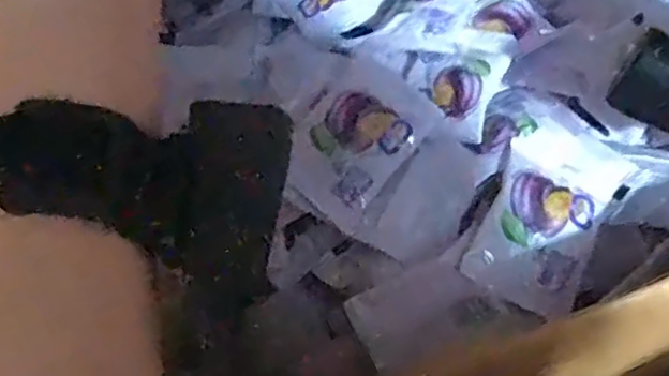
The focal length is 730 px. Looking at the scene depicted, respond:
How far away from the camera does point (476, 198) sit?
1.081 ft

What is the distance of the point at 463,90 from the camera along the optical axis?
13.97 inches

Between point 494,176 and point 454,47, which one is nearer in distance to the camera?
point 494,176

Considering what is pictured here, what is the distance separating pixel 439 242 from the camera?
1.067 feet

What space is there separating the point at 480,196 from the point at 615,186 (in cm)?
6.6

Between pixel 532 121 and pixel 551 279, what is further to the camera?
pixel 532 121

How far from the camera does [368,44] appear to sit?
0.390 m

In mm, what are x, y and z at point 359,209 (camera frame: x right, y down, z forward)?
(12, 10, 339)

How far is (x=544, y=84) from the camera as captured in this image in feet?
1.233

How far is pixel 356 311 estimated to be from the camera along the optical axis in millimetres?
317

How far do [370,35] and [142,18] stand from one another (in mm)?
173

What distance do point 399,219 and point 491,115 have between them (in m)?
0.070

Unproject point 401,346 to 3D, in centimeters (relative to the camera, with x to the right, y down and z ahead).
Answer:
(2.9, 6.9, 31.4)

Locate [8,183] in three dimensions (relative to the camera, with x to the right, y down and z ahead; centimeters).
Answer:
(-9.6, -0.1, 21.7)

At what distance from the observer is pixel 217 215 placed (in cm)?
25.2

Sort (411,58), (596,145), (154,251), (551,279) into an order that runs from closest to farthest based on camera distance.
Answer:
(154,251), (551,279), (596,145), (411,58)

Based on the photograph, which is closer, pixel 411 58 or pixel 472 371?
pixel 472 371

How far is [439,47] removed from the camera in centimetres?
37.7

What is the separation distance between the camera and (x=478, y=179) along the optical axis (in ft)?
1.093

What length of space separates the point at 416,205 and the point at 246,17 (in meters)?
0.182

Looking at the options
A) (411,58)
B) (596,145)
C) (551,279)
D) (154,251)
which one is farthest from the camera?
(411,58)

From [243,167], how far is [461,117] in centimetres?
13.7

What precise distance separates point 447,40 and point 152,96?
0.614 feet
